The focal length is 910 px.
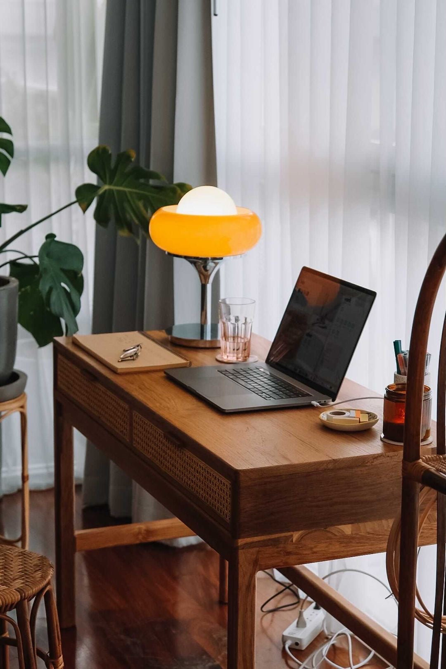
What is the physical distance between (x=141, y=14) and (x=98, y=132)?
43 cm

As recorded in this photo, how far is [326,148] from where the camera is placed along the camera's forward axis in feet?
7.68

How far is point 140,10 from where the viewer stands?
286 cm

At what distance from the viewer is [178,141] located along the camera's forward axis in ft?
9.09

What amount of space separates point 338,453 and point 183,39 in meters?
1.66

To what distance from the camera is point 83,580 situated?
8.74 ft

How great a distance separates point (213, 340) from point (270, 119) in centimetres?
76

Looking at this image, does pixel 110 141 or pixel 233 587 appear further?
pixel 110 141

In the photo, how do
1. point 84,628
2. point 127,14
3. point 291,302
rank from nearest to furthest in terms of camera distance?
1. point 291,302
2. point 84,628
3. point 127,14

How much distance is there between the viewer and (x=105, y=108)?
3.01 metres

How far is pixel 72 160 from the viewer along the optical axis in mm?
3260

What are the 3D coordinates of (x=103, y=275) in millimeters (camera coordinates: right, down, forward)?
(-410, -202, 3104)

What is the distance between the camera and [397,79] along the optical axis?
200 cm

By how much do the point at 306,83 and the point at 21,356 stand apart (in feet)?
5.02

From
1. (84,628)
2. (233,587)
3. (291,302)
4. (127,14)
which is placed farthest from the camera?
(127,14)

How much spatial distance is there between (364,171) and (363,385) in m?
0.53

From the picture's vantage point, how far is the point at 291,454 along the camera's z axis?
1480mm

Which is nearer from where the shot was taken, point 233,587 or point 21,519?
point 233,587

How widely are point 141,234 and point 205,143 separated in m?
0.40

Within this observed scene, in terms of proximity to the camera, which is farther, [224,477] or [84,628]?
[84,628]

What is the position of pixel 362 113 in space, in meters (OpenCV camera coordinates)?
(0.33, -0.52, 2.14)

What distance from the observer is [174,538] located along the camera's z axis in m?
2.74

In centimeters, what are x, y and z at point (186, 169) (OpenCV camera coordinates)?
(-11, -51, 279)
